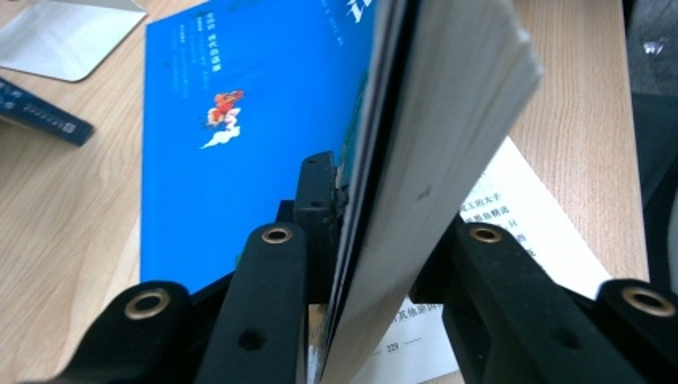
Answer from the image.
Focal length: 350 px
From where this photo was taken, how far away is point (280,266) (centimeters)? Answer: About 6.5 centimeters.
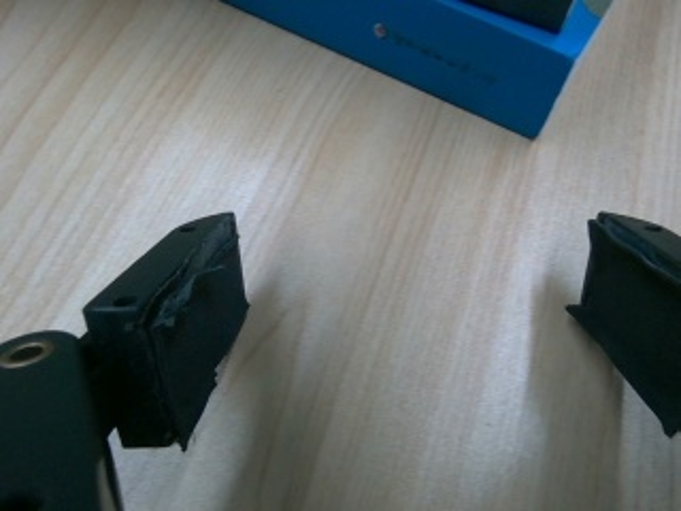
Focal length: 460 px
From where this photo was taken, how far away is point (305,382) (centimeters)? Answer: About 9.6 centimeters.
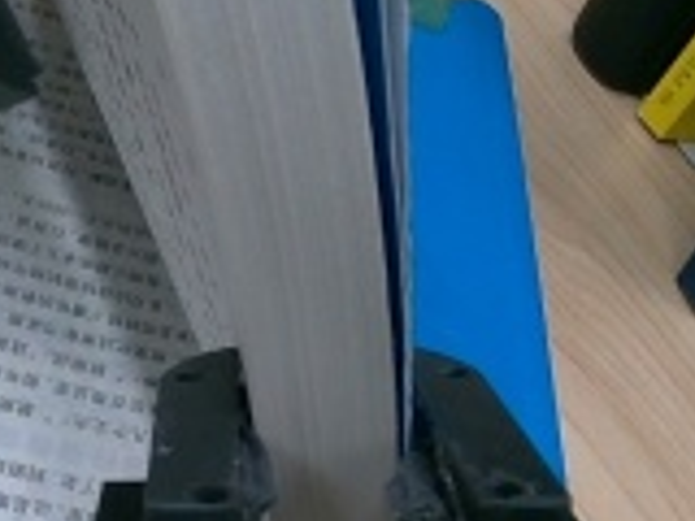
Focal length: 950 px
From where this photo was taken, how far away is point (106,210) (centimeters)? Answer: About 21.0 centimeters.
